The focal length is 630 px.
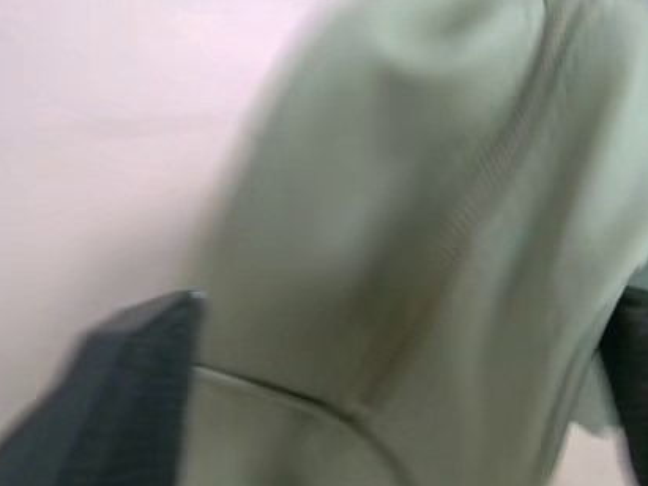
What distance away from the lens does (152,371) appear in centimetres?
7.6

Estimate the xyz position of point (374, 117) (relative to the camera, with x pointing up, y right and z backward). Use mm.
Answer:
(21, 9, -105)

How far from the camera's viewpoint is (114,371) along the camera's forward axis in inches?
2.86

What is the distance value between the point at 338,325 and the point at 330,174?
29 mm

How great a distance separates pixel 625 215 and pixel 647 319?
0.017 meters

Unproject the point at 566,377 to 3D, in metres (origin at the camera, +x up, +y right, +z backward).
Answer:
(-0.020, 0.035, -0.088)

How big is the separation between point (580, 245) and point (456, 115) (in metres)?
0.029

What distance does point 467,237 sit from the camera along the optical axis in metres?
0.103

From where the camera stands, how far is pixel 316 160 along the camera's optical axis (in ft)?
0.356

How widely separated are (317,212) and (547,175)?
1.53 inches

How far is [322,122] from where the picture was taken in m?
0.107

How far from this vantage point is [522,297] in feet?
0.317

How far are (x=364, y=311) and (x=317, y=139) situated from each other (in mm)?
32

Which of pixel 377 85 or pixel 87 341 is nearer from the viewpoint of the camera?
pixel 87 341

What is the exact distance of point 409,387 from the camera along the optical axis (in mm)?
112

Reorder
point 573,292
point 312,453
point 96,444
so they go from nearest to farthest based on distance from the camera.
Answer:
1. point 96,444
2. point 573,292
3. point 312,453

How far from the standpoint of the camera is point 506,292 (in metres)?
0.099

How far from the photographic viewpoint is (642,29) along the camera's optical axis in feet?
0.350

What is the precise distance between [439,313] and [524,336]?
1.6cm

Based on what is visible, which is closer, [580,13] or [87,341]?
[87,341]

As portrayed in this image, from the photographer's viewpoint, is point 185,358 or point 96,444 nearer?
point 96,444

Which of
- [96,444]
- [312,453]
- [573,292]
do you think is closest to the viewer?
[96,444]

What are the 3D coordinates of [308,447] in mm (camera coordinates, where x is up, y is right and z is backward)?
(-41, -3, -123)
